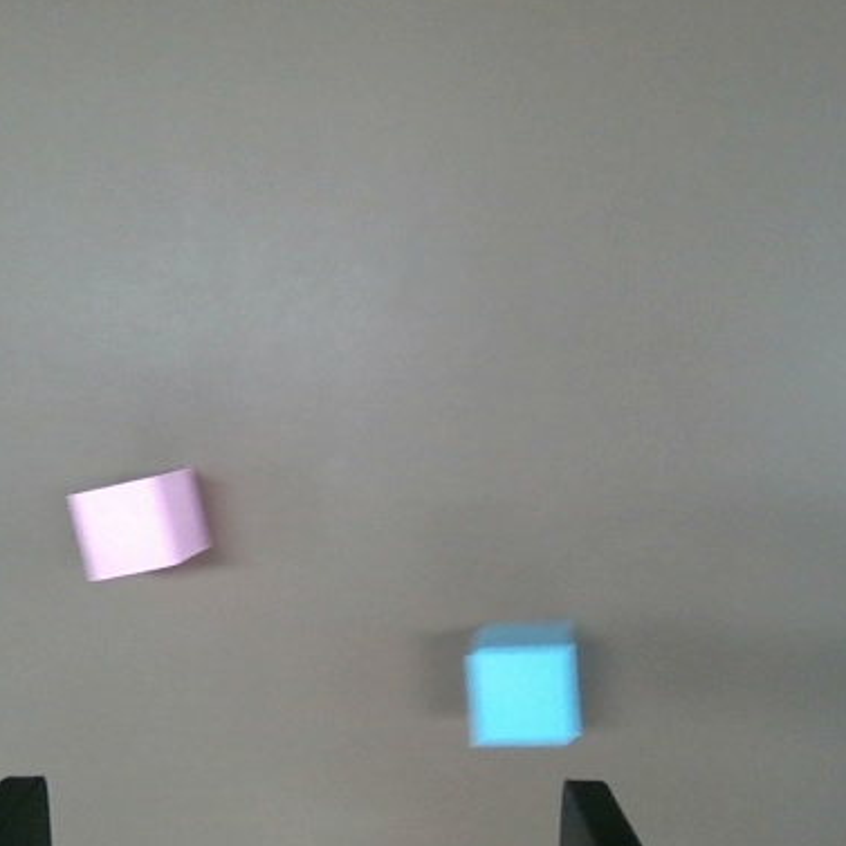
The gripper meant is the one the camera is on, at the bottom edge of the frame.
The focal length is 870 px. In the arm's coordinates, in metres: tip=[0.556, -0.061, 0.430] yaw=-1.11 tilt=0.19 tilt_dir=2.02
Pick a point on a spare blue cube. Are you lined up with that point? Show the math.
Spare blue cube: pixel (526, 683)
Spot straight below the gripper: (467, 537)
Error right in the picture ≈ 0.040 m
Error up in the picture ≈ -0.082 m
Picture right, in the arm's axes = (cos(yaw), sin(yaw)) = (cos(-1.11), sin(-1.11)) = (0.445, -0.896)
Picture up, in the arm's axes = (-sin(yaw), cos(yaw)) = (0.896, 0.445)
Move = error right × picture right + error up × picture up = 0.040 × (0.445, -0.896) + (-0.082) × (0.896, 0.445) = (-0.056, -0.072) m
New position = tip + move = (0.556, -0.061) + (-0.056, -0.072) = (0.500, -0.133) m
Distance to move = √((-0.056)² + (-0.072)²) = 0.091 m
Lined up (within 0.02 m)? 0.091 ≥ 0.02, so no
